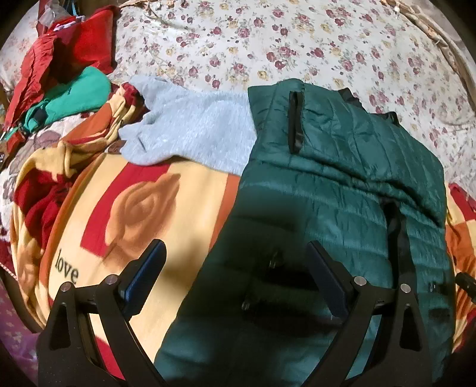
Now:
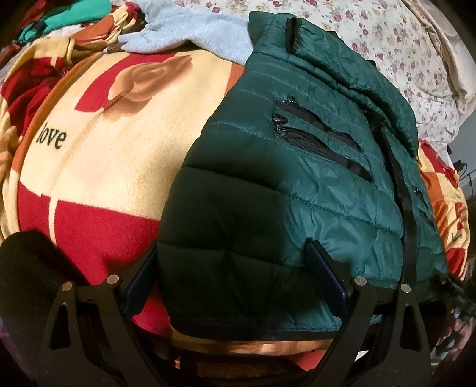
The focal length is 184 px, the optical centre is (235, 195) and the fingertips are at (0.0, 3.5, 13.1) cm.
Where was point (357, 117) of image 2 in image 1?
[370, 227]
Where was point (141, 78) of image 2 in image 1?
[131, 218]
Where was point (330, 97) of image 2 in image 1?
[339, 211]
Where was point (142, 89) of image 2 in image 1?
[132, 236]
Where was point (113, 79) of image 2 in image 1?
[109, 212]
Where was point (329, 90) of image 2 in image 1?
[341, 193]
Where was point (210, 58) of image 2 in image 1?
[201, 179]
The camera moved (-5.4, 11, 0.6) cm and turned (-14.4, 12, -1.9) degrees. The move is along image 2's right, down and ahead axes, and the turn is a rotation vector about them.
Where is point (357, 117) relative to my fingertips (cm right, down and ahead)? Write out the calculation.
In image 1: (370, 227)
Lens distortion: too large to triangulate
Depth by eye ≈ 21.3 cm
Right of the camera ≈ 18.2 cm
Down from the camera ≈ -11.6 cm
From the fingertips = (right, down, depth) - fingertips = (18.2, -11.6, 21.3) - (0.0, 3.5, 13.1) = (18.2, -15.1, 8.2) cm
Between the fingers? no
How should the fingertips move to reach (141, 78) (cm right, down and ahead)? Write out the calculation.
In image 1: (131, 218)
Lens distortion: too large to triangulate
Depth by eye ≈ 15.9 cm
Right of the camera ≈ -10.8 cm
Down from the camera ≈ -13.4 cm
From the fingertips = (right, down, depth) - fingertips = (-10.8, -13.4, 15.9) - (0.0, 3.5, 13.1) = (-10.8, -16.9, 2.8) cm
Between the fingers? no
